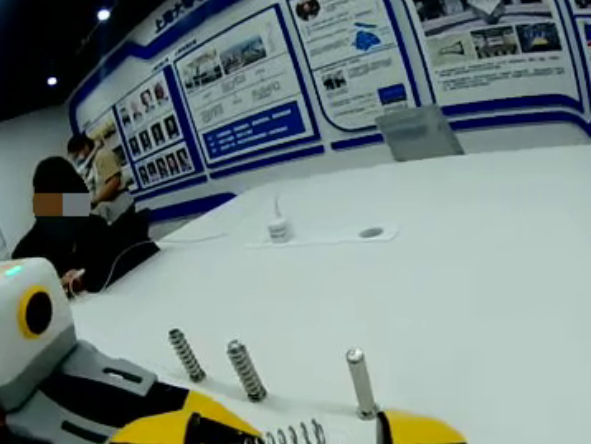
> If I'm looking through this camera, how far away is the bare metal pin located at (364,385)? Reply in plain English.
Estimated at 20.8 cm.
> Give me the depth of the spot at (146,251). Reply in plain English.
84.7 cm or so.
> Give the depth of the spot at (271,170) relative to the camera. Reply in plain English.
Around 280.6 cm.
